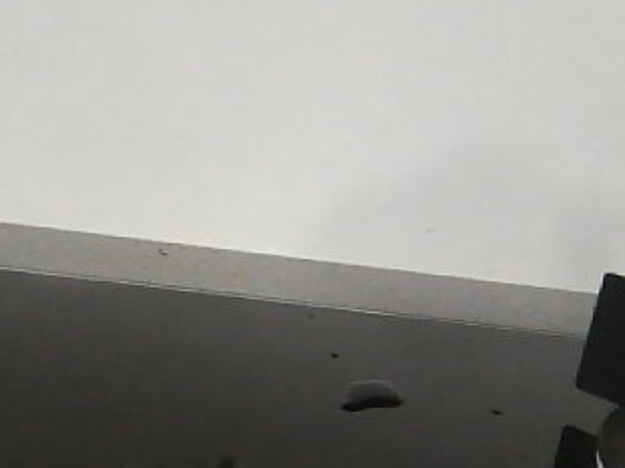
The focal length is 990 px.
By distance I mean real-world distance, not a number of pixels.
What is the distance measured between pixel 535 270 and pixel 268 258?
0.159m

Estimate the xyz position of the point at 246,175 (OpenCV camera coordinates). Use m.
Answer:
(-0.038, -0.034, 0.574)

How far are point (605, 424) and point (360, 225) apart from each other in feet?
0.712

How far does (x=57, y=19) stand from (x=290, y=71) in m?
0.132

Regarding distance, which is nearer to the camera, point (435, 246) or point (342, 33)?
point (342, 33)

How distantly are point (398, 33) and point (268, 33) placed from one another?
0.236 ft

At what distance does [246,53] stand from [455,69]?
0.383ft

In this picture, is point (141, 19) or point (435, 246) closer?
point (141, 19)

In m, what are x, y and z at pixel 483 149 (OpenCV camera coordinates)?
(0.096, -0.048, 0.585)

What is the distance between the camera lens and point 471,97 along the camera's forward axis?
576 millimetres

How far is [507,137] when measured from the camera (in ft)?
1.919

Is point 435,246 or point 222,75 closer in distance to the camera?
point 222,75

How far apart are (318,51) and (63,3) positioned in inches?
5.63

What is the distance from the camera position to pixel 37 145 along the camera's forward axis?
0.554 metres

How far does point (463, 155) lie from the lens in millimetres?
585

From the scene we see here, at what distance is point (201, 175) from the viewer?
57.1 centimetres

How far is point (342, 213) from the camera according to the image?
588 millimetres

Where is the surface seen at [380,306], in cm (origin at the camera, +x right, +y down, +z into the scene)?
(3.6, 3.8, 53.1)

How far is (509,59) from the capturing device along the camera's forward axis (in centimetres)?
57.2

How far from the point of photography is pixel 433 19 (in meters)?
0.560

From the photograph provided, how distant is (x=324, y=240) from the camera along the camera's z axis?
23.29 inches
